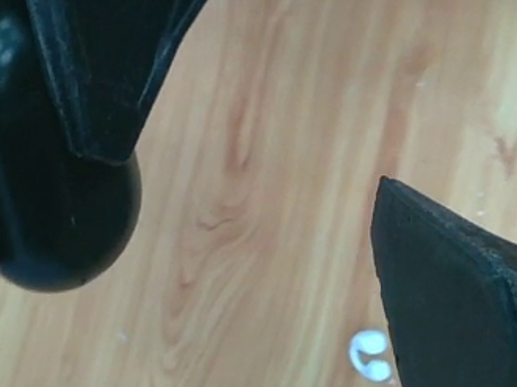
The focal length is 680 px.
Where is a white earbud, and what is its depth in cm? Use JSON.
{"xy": [368, 342], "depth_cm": 38.3}
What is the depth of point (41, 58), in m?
0.122
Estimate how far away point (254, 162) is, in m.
0.441
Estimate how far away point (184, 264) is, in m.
0.448
